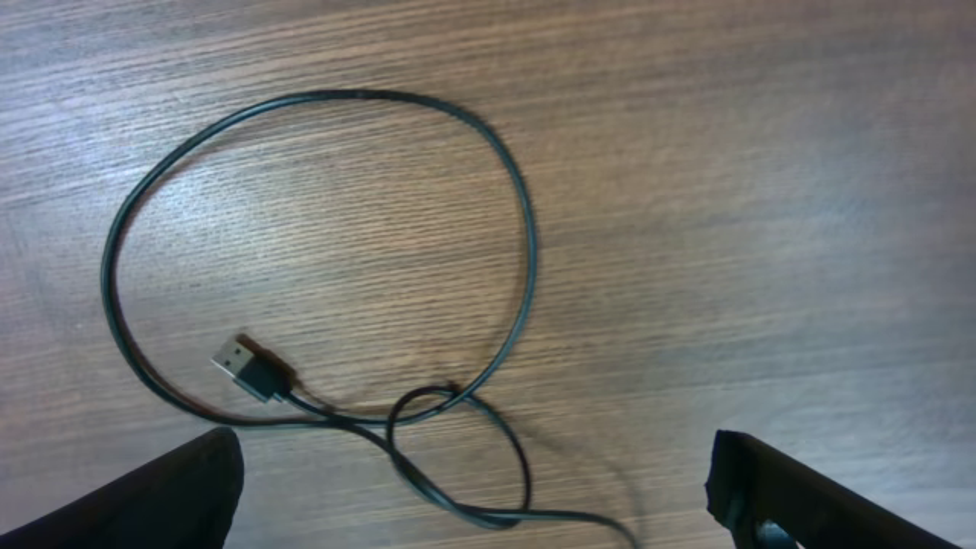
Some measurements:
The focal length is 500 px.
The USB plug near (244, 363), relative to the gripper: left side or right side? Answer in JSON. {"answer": "left"}
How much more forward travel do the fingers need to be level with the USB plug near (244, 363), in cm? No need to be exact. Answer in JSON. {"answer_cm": 10}
